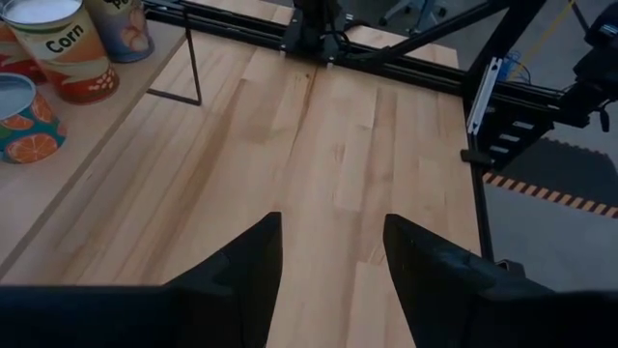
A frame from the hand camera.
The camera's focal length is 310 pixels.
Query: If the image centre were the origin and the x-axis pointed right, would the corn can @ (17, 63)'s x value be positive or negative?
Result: Negative
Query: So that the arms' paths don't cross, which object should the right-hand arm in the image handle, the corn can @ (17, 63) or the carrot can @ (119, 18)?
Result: The carrot can
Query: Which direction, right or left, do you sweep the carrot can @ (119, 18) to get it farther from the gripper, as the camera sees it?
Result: Left
